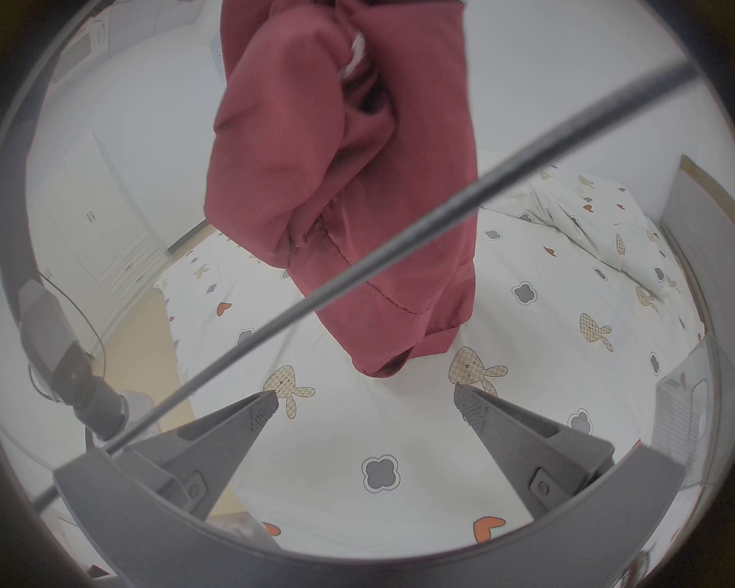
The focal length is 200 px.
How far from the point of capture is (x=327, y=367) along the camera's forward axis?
0.29 metres

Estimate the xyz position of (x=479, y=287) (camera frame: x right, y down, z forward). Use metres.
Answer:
(0.206, -0.012, 0.334)

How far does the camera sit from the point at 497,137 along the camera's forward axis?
0.68 metres

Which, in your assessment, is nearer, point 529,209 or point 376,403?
point 376,403

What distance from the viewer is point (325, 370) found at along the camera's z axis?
11.31 inches

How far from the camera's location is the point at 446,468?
0.17 m

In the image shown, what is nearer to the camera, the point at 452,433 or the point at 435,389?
the point at 452,433

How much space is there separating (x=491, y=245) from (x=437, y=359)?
30.2 centimetres

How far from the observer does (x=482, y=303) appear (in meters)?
0.31

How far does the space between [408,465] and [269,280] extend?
465 mm

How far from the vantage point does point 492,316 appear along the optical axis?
29.2 cm

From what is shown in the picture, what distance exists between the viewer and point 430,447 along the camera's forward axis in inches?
7.64

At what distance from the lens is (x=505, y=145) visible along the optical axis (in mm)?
683

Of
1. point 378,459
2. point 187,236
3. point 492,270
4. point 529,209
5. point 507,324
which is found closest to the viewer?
point 378,459

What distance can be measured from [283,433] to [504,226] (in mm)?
639

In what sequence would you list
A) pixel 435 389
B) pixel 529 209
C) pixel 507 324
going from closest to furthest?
pixel 435 389
pixel 507 324
pixel 529 209

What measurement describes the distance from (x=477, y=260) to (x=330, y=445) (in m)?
0.41

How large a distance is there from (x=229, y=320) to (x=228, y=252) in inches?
14.39

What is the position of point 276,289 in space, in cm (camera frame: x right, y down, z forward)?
(-20.9, -1.0, 43.2)

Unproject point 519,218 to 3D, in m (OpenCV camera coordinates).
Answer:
(0.427, -0.213, 0.450)

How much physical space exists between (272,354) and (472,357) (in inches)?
12.70

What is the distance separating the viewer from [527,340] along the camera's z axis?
250 millimetres

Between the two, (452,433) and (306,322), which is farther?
(306,322)
